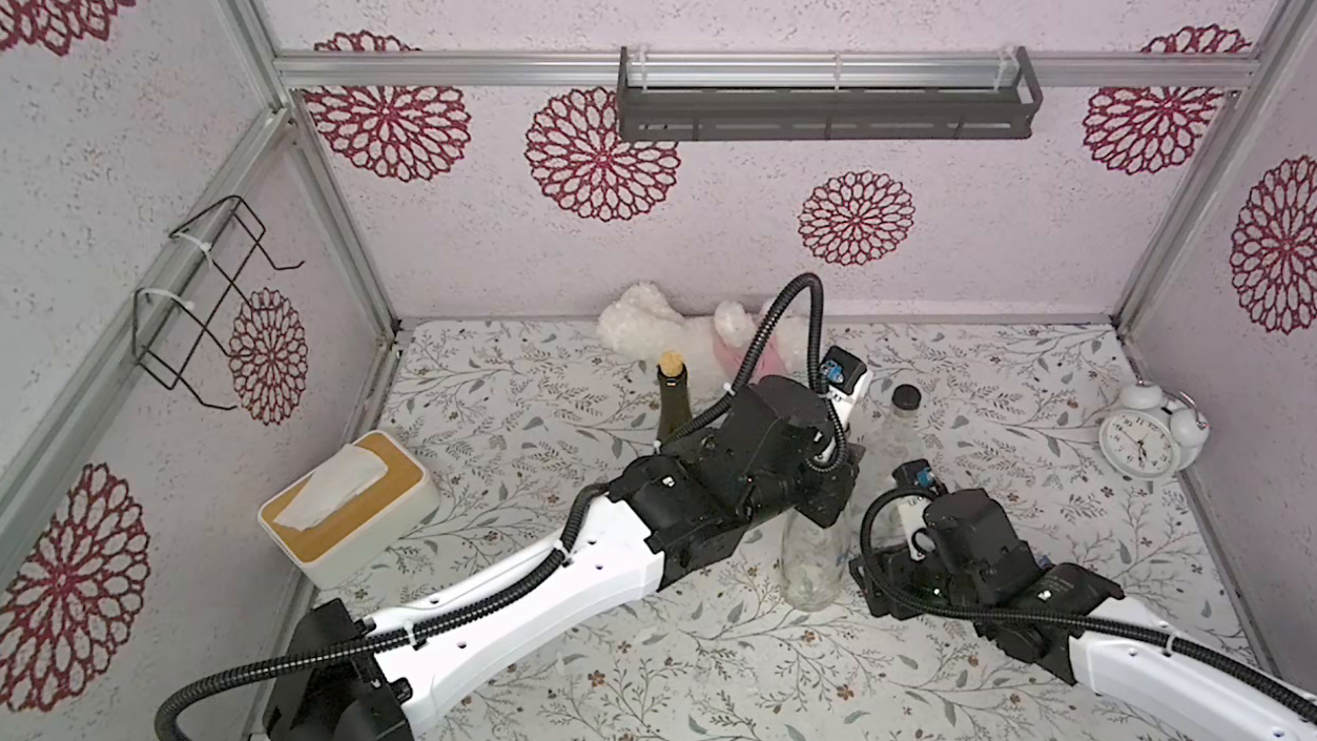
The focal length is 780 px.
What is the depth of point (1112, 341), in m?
1.224
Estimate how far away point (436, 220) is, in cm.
113.4
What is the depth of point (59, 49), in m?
0.660
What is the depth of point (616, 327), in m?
1.070
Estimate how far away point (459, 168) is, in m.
1.068
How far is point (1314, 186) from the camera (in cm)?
89.4
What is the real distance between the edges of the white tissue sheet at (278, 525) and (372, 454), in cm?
13.3
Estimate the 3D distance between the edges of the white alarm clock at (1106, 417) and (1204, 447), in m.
0.114
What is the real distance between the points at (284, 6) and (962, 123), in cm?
79.0
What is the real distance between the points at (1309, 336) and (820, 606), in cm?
65.2
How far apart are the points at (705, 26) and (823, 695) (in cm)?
78.3
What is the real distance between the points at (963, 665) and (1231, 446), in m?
0.447
